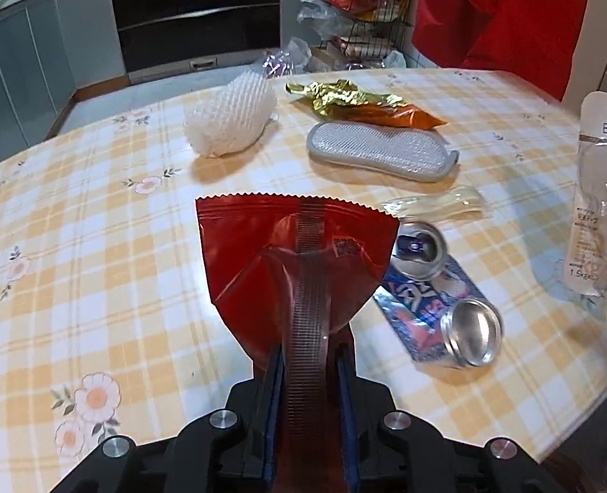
Camera-to-point at (x=214, y=315) range? Don't use digits.
Twenty-five centimetres.
Need to know if the point at (x=88, y=162) is further from the camera than the point at (x=131, y=367). Write 1 for yes and 0 for no.
1
Camera distance of the point at (x=412, y=93)? Don't use digits.
Fifty-one centimetres.
What is the depth value of the point at (x=147, y=284)? Don't use digits.
Twenty-seven centimetres.
the depth at the point at (x=285, y=300)? Don't use digits.
Eleven centimetres.
